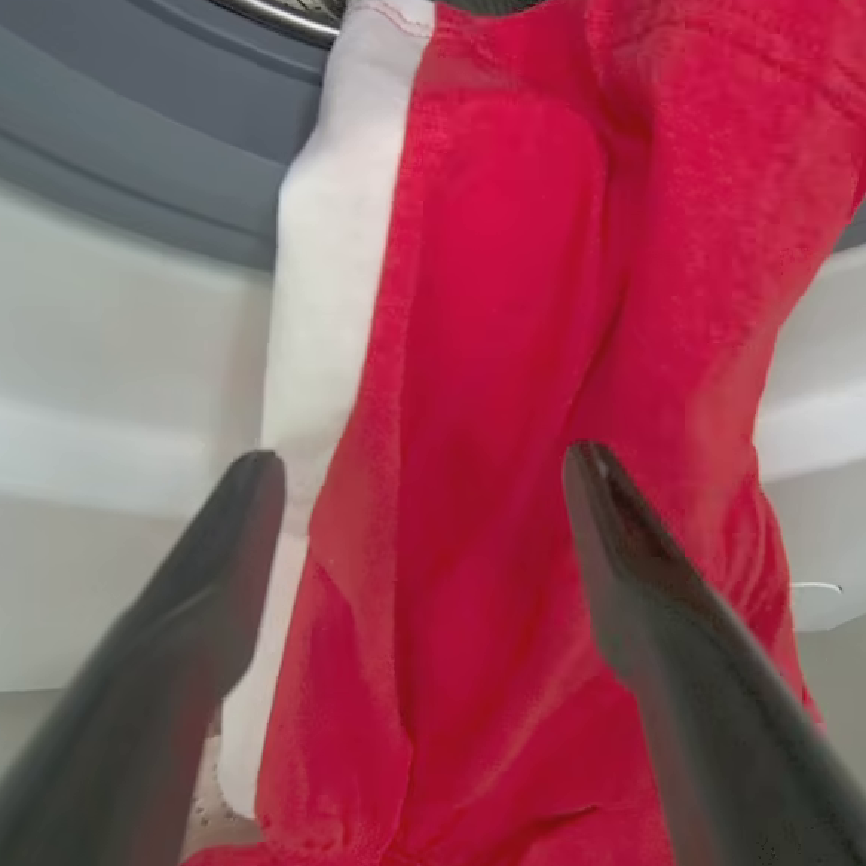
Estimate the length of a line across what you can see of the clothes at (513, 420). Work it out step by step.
Actual size ≈ 9.2 cm
Edges: (265, 384), (757, 457)
Size in the image = √((757 − 265)² + (457 − 384)²) = 497 px
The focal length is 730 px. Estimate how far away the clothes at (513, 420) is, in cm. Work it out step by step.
Depth = focal length × actual size / size in the image = 730 × 9.2 / 497 = 13.5 cm
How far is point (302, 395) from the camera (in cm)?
13.2
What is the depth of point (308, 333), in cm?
12.9
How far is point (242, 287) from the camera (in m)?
0.153
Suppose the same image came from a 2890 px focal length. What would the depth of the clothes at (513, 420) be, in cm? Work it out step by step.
Depth = focal length × actual size / size in the image = 2890 × 9.2 / 497 = 53.5 cm
